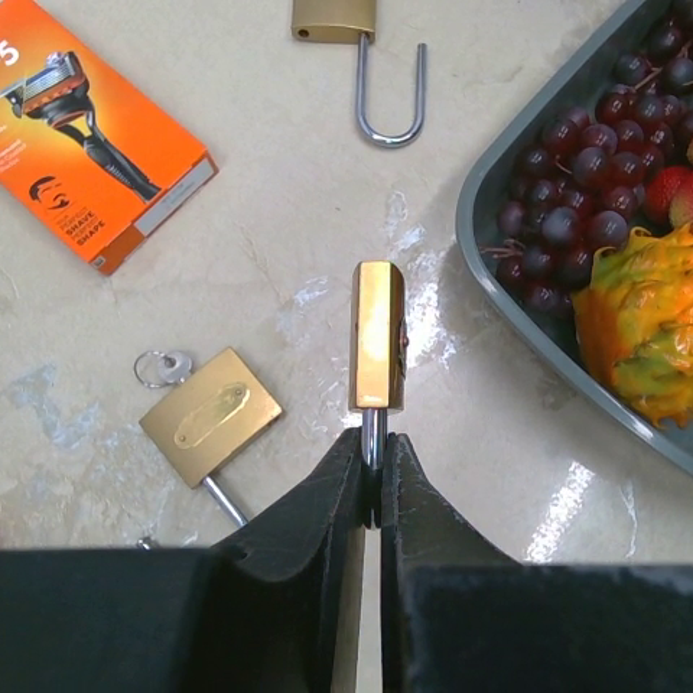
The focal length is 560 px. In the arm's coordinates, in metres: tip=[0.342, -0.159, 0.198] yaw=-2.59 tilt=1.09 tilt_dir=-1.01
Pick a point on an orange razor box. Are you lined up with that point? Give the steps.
Orange razor box: pixel (83, 147)
Spot straight below the gripper: (376, 443)
Gap right in the picture ~ -0.190 m
Gap up in the picture ~ 0.192 m
Picture right, in the arm's axes = (cos(yaw), sin(yaw)) = (cos(-2.59), sin(-2.59)) = (-0.852, -0.524)
Picture up, in the arm's axes = (-sin(yaw), cos(yaw)) = (0.524, -0.852)
Move = gap right * picture right + gap up * picture up = -0.190 * (-0.852, -0.524) + 0.192 * (0.524, -0.852) = (0.262, -0.064) m
New position = tip + move = (0.342, -0.159) + (0.262, -0.064) = (0.604, -0.223) m
Distance to move = sqrt(0.262**2 + (-0.064)**2) = 0.270 m
Lined up (within 0.02 m)? 0.270 >= 0.02, so no
